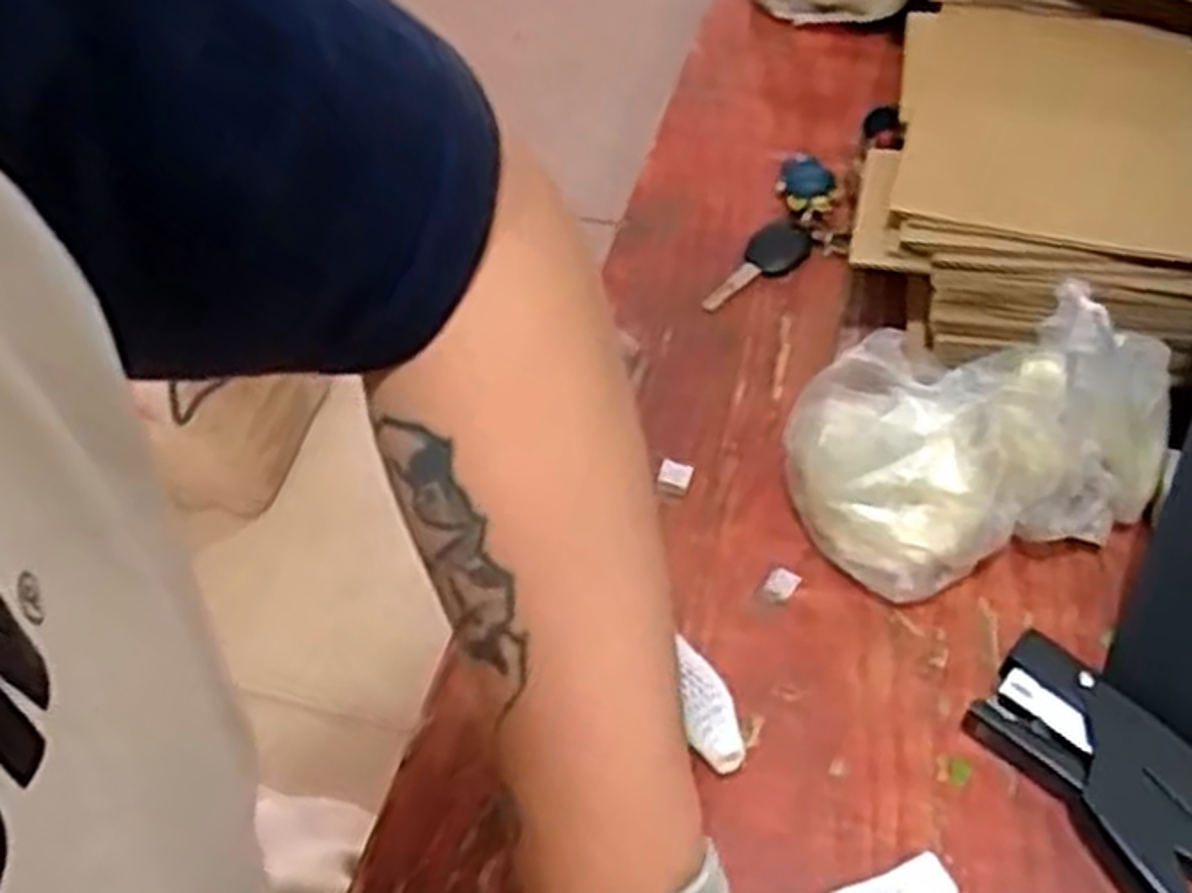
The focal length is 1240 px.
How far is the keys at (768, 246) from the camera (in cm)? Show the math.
Edges: (806, 153), (717, 311)
True size ≈ 9.8 cm
Size in the image = √((806 - 717)² + (311 - 153)²) = 181 px
Depth = focal length × true size / size in the image = 1240 × 9.8 / 181 = 67.1 cm
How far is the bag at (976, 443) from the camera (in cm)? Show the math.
Edges: (789, 497), (1171, 381)
True size ≈ 16.5 cm
Size in the image = √((1171 - 789)² + (497 - 381)²) = 399 px
Depth = focal length × true size / size in the image = 1240 × 16.5 / 399 = 51.3 cm
